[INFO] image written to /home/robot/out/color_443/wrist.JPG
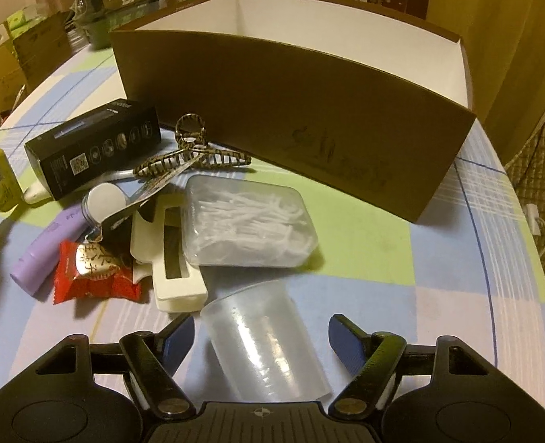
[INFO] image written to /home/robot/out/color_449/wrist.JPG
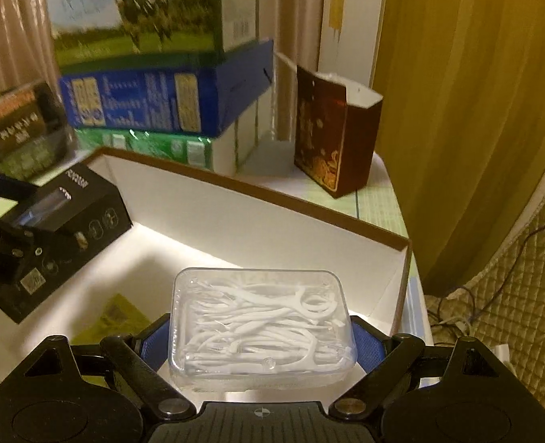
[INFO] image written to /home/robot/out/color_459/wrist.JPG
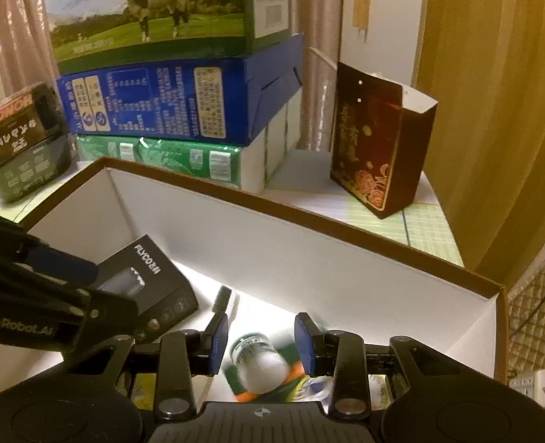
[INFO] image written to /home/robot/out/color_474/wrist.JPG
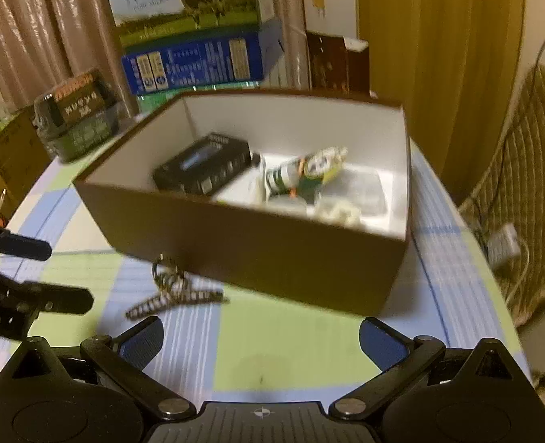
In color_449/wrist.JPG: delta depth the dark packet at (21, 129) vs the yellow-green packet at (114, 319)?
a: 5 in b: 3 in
a

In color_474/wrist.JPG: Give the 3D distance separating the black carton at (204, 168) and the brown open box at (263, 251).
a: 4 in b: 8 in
b

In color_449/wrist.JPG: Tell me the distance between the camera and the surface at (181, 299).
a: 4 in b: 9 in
a

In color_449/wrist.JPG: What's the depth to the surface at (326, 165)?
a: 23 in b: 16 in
b

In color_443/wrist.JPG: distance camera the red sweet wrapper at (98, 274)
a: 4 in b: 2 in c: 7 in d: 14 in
c

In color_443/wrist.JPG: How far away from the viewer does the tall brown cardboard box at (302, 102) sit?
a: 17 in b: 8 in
b

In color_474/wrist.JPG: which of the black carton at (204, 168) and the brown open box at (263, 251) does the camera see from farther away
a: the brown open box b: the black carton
b

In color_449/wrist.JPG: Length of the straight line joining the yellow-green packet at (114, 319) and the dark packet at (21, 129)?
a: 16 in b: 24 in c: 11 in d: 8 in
a

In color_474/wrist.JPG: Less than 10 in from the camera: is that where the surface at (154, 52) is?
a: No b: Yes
a

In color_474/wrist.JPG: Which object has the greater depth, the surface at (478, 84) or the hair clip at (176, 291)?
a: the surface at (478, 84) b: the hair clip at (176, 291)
a

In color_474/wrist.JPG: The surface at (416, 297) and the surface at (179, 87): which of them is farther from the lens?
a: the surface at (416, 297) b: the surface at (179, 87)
b

